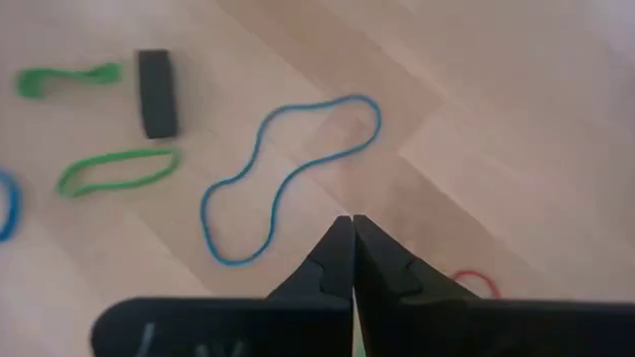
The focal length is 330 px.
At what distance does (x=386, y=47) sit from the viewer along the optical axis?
22.2 cm

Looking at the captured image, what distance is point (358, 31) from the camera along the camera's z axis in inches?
8.83

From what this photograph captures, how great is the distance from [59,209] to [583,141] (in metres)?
0.339

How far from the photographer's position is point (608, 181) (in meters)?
0.201

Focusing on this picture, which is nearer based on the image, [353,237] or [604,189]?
[353,237]

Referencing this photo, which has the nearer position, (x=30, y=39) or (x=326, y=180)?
(x=326, y=180)

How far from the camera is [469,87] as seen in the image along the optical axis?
8.45 inches

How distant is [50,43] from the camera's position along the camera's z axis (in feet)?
0.763

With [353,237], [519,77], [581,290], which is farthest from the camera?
[519,77]

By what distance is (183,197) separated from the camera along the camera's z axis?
0.691ft

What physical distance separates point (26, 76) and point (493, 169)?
0.322 metres

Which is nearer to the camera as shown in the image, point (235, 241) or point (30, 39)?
point (235, 241)

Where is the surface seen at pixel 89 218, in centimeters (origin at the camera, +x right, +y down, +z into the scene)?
(-14.8, 2.6, 21.1)

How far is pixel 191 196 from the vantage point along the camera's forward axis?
211 millimetres

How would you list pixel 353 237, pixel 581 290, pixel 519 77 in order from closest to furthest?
pixel 353 237, pixel 581 290, pixel 519 77

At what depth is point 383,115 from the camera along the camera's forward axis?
0.214 metres

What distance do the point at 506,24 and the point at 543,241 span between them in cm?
14.3

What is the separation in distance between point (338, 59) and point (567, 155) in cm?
15.7

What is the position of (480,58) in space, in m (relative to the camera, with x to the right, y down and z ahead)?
(0.108, -0.080, 0.217)

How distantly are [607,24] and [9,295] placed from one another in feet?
1.388

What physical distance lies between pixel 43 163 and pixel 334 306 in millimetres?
262

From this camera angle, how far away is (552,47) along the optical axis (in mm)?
216

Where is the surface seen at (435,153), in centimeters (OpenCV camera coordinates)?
(7.5, -1.6, 20.9)
